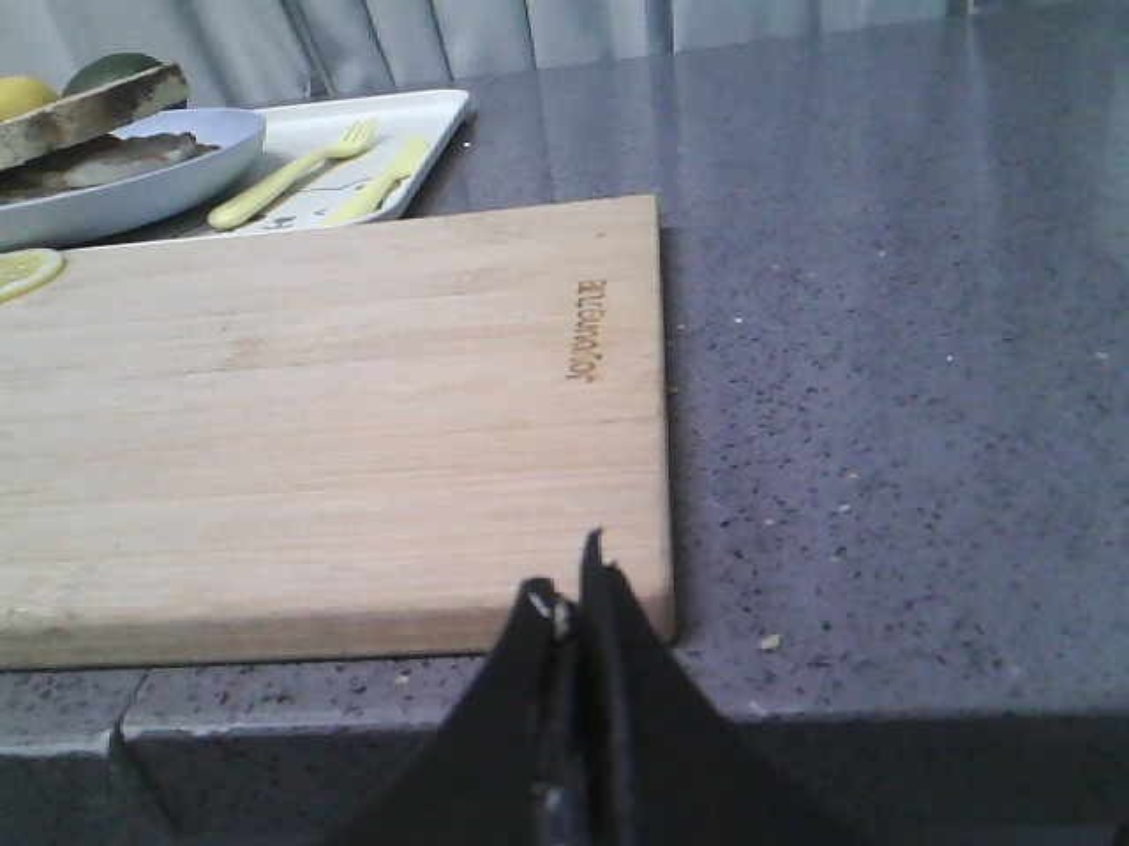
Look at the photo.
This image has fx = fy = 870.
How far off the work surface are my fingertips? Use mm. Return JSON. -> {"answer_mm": 57}
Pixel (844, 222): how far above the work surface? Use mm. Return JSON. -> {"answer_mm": 0}
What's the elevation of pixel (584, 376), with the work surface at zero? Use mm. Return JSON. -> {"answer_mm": 17}
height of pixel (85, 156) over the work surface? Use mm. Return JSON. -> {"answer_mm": 44}
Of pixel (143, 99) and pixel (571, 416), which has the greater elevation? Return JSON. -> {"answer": "pixel (143, 99)"}
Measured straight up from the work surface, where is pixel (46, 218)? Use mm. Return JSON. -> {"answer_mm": 30}
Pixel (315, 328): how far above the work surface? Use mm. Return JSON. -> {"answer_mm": 15}
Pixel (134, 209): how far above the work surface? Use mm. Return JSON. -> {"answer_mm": 22}
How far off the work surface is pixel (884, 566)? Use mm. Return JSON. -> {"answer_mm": 0}
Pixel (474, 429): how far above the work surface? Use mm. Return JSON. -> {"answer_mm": 16}
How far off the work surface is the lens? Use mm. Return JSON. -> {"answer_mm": 147}
